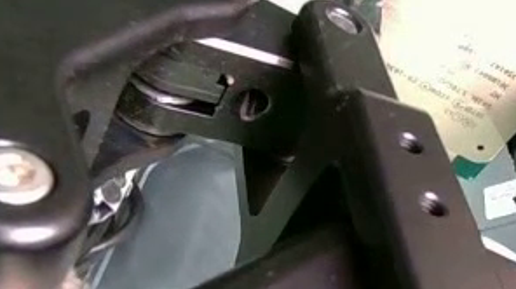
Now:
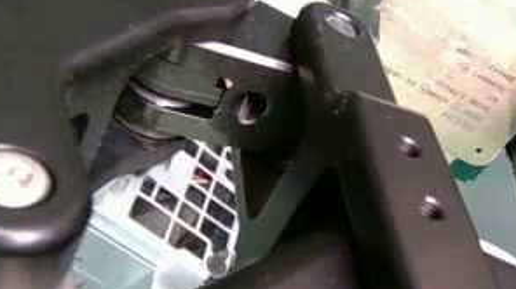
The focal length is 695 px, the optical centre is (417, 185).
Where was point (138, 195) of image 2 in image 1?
hidden
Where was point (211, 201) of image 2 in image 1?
hidden
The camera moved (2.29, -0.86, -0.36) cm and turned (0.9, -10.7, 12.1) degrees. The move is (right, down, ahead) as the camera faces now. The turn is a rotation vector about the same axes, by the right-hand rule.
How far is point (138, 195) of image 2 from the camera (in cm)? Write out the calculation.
Match in image 1: hidden, so can't triangulate
Depth by eye ≈ 31.3 cm
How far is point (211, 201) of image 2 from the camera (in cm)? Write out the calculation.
Match in image 1: hidden, so can't triangulate
Depth by eye ≈ 35.0 cm
